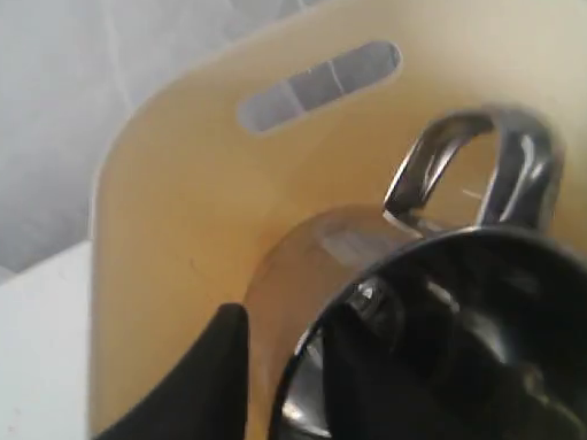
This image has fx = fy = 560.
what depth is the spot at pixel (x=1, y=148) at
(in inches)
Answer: 15.4
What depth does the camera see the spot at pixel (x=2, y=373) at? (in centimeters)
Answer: 37.6
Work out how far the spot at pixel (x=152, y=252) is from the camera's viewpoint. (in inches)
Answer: 8.8
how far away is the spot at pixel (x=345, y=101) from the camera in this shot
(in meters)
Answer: 0.262
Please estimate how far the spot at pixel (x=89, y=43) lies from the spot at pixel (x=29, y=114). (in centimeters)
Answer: 6.8
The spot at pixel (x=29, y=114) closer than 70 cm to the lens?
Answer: yes
